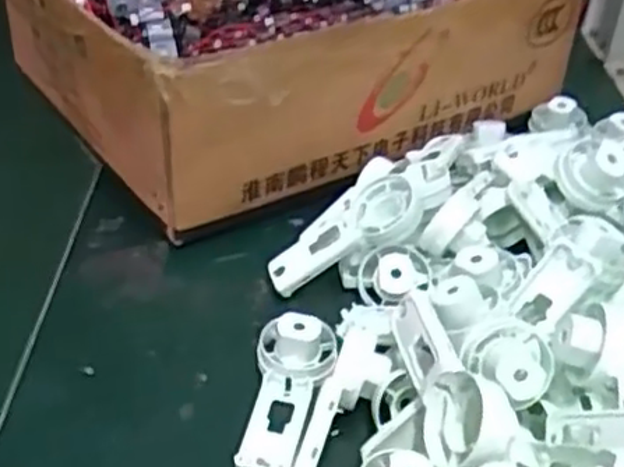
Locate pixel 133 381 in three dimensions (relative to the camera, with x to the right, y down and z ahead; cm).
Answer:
(-9.1, 7.5, 42.7)

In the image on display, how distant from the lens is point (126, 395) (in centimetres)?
42.1

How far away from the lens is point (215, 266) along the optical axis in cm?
50.4

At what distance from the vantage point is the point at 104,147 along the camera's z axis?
1.883 ft

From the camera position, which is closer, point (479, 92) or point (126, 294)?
point (126, 294)

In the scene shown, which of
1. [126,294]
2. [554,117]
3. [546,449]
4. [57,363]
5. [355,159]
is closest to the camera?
[546,449]

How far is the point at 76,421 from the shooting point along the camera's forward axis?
0.409 meters

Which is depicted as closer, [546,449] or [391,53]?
[546,449]

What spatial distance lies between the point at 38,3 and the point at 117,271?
0.223 m

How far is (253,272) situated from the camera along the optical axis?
50.1 cm

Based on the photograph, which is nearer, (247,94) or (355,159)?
(247,94)

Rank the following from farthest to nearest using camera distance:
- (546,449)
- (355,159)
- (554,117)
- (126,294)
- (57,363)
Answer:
1. (554,117)
2. (355,159)
3. (126,294)
4. (57,363)
5. (546,449)

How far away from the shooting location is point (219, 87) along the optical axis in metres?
0.458

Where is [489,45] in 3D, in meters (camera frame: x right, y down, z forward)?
(0.121, -0.129, 0.583)

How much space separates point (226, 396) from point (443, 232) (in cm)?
14.4

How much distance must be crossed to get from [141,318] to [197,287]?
39 mm

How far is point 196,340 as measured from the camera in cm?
45.2

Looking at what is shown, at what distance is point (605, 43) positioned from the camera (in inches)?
30.94

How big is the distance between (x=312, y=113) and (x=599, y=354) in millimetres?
226

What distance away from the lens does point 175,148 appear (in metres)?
0.470

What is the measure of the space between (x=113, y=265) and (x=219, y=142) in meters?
0.100

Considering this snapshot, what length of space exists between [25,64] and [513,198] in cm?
39.4

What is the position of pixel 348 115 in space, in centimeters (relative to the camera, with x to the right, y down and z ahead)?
(2.3, -7.5, 53.5)
